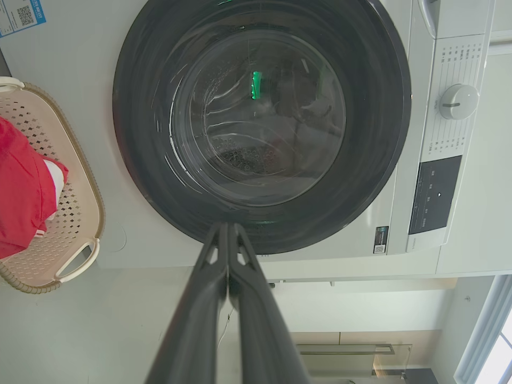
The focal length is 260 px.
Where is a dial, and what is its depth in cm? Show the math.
Pixel: (458, 101)
Endpoints: (440, 99), (476, 104)
Size in pixels = sqrt((476 - 440)**2 + (104 - 99)**2) = 36 px
True size ~ 5.2 cm
Depth = focal length * true size / size in pixels = 260 * 5.2 / 36 = 37.6 cm
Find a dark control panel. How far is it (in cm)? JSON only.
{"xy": [434, 194], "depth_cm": 44.0}
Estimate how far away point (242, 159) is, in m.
0.512
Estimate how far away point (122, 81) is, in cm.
39.6
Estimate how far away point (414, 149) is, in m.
0.407
